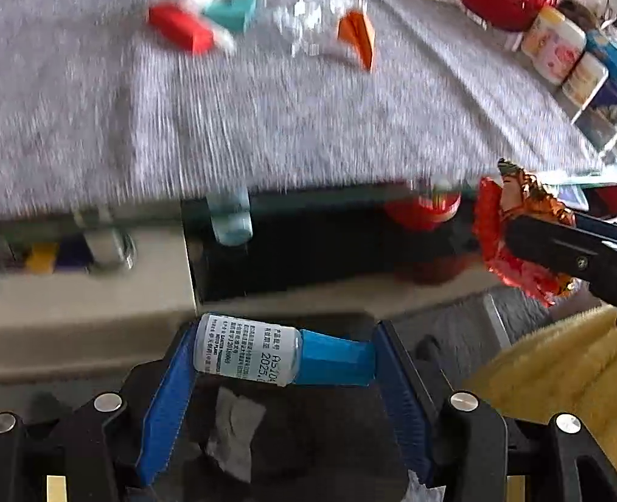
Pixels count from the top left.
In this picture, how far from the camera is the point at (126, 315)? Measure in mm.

around 308 mm

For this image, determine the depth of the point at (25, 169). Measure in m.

around 0.171 m

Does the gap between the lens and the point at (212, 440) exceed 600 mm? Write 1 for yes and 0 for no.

0

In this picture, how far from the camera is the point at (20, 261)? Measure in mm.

around 288 mm

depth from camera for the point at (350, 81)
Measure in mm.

around 285 mm

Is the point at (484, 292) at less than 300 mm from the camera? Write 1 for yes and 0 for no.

0

